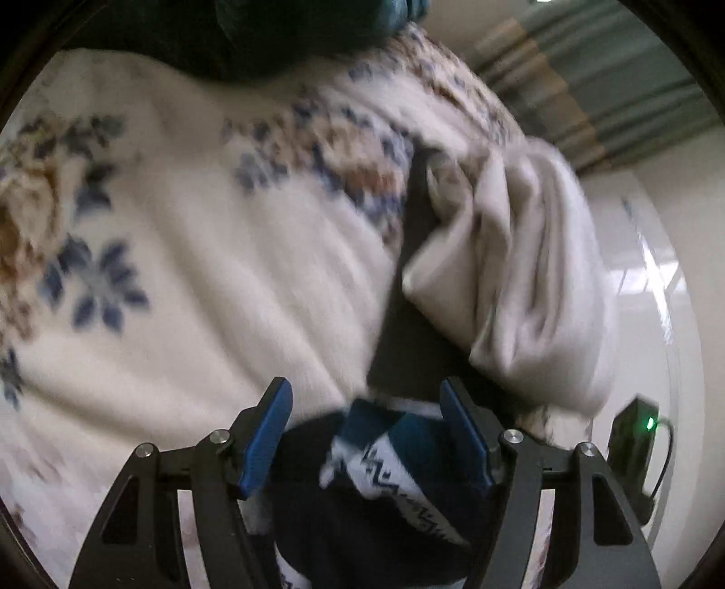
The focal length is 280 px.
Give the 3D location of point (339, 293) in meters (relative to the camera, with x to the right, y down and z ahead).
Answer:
(-0.017, -0.009, 0.188)

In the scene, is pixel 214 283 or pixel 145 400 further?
pixel 214 283

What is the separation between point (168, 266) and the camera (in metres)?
0.124

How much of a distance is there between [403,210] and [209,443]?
0.787 feet

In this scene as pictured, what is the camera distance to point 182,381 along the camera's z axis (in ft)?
0.382

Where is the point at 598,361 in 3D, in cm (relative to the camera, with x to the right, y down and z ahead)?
(16.7, 3.9, 14.3)

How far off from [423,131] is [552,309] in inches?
11.65

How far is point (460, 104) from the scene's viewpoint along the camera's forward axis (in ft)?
1.446

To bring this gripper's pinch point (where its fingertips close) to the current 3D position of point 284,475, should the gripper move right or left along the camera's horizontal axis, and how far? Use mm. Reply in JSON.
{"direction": "left", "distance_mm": 43}

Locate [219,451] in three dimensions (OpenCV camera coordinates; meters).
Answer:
(-0.043, 0.042, 0.066)

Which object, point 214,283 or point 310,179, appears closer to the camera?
point 214,283

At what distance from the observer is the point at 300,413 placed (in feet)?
0.494

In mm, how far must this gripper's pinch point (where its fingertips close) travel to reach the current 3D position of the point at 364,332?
64

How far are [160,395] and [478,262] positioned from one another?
0.707 feet

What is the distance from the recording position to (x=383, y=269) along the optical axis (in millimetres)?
217

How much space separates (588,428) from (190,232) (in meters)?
0.905

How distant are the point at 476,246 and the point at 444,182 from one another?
83 millimetres

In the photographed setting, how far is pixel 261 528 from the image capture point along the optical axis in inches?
4.15

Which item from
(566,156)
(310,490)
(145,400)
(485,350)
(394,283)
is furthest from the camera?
(566,156)

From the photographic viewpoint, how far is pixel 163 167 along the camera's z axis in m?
0.127

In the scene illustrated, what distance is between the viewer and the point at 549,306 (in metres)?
0.142

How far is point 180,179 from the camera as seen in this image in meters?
0.134

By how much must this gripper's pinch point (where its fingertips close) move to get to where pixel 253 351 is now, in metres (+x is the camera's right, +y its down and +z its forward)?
(-0.062, -0.010, 0.014)

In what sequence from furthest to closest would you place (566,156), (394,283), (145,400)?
(566,156)
(394,283)
(145,400)

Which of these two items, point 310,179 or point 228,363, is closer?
point 228,363

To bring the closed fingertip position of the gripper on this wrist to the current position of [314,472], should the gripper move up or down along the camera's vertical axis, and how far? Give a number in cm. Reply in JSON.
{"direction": "down", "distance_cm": 5.6}

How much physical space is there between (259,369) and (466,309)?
144 millimetres
